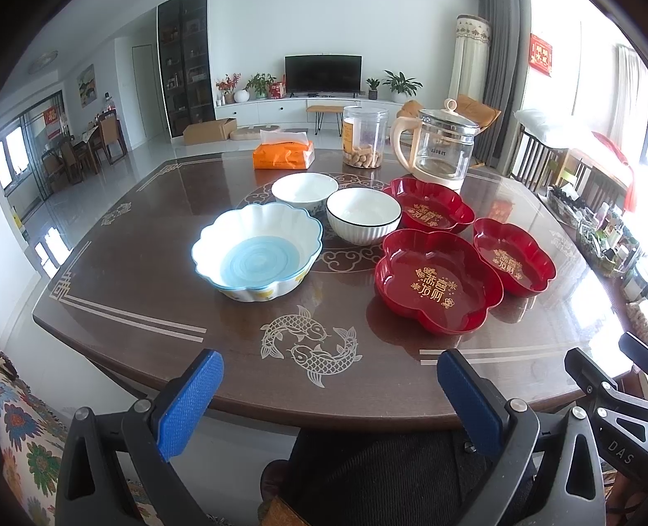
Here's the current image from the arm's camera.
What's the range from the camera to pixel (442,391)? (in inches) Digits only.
8.8

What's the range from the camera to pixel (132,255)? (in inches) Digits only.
15.0

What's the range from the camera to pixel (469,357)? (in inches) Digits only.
9.8

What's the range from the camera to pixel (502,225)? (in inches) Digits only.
15.3

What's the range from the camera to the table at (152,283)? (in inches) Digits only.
13.1

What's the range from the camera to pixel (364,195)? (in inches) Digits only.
15.9

